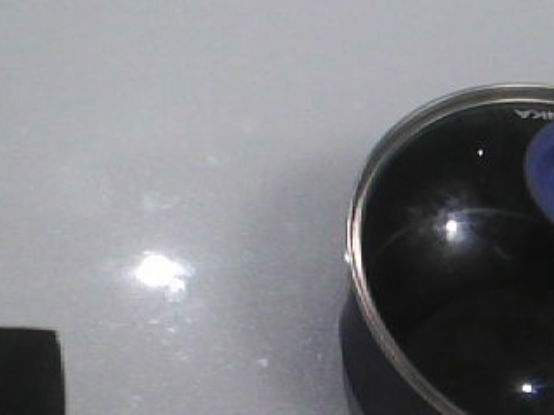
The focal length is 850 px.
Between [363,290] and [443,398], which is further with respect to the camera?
[363,290]

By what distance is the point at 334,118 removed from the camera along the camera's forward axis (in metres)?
0.481

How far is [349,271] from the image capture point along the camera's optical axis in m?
0.325

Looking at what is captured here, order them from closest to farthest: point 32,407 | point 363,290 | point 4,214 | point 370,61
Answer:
point 32,407
point 363,290
point 4,214
point 370,61

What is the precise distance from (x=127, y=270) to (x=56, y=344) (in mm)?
309

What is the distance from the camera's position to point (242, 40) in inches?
20.20

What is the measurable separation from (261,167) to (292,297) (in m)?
0.081

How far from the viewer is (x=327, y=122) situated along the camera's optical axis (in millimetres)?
480

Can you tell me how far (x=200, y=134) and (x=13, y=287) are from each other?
0.128 meters

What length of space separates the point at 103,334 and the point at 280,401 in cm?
8.8

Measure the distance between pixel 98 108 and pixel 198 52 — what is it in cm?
7.0

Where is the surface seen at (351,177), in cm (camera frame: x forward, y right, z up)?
(45.9, 4.1, 1.6)

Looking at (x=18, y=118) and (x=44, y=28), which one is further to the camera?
(x=44, y=28)

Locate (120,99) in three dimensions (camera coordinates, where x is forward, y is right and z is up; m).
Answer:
(0.483, -0.087, 0.060)

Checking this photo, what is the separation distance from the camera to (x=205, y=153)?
1.524 feet

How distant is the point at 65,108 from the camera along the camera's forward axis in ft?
1.570

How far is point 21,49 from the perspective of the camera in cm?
50.1

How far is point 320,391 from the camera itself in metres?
0.390

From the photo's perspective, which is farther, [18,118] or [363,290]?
[18,118]

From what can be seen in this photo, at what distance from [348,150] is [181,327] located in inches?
5.41

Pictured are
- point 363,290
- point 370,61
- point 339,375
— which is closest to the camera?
point 363,290

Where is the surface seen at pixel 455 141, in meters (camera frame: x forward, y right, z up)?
(0.378, 0.080, 0.030)

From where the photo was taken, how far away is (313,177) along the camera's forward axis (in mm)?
458
